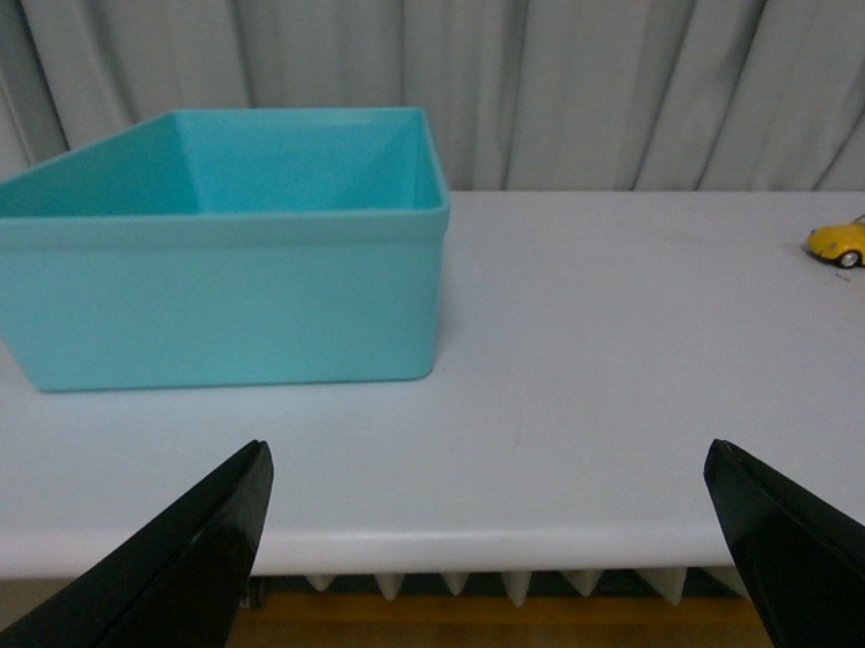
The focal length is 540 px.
Is the rectangular turquoise plastic bin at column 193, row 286 less than 500 millimeters away from the gripper tips or not?

yes

